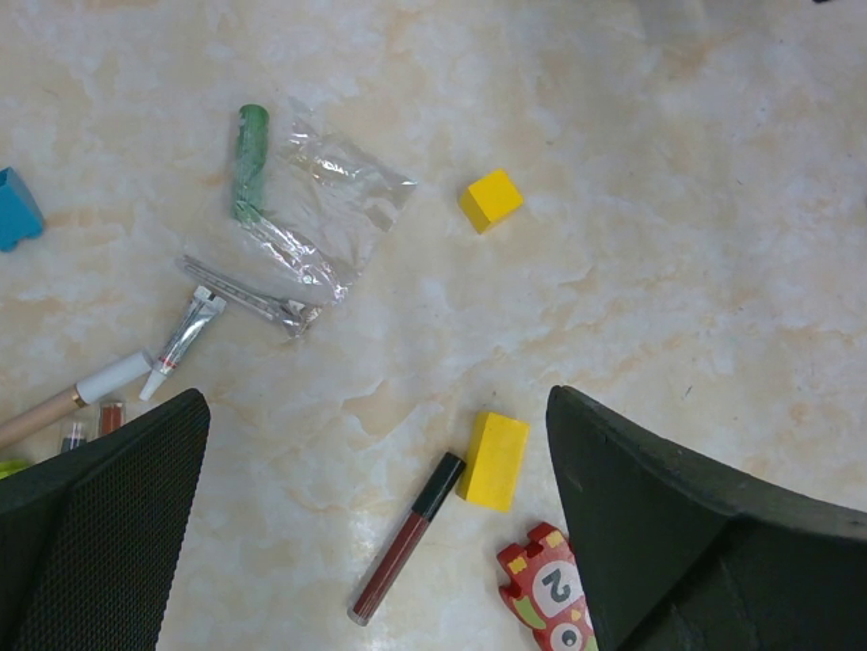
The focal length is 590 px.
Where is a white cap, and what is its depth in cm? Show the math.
Position in the image: (114, 376)
Endpoints: (80, 395), (148, 358)
Apparent size = √((148 - 80)² + (395 - 358)²) = 77 px
True size ≈ 4.0 cm
Depth = focal length × true size / apparent size = 590 × 4.0 / 77 = 30.6 cm
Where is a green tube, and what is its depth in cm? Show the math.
Position in the image: (254, 114)
Endpoints: (245, 223), (255, 104)
Apparent size = √((255 - 245)² + (223 - 104)²) = 119 px
True size ≈ 7.0 cm
Depth = focal length × true size / apparent size = 590 × 7.0 / 119 = 34.7 cm
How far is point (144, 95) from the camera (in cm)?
35.7
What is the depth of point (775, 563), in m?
0.07
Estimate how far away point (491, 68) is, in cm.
37.9
